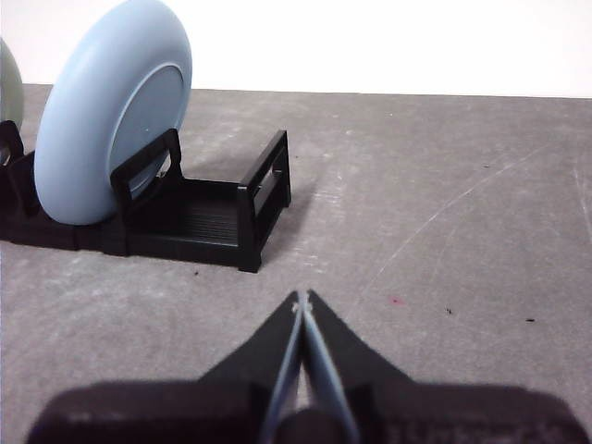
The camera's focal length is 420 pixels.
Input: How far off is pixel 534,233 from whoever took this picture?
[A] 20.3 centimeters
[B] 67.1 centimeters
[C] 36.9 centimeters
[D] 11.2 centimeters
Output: [C]
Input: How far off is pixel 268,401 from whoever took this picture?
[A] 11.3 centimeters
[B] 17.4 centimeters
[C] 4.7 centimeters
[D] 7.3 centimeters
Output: [D]
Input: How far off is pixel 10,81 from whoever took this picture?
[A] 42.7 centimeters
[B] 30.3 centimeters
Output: [A]
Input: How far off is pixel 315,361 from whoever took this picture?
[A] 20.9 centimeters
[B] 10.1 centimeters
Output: [B]
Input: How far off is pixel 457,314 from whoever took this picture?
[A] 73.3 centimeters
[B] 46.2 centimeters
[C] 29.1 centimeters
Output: [C]
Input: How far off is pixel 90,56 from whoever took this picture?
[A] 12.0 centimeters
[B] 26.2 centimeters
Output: [B]
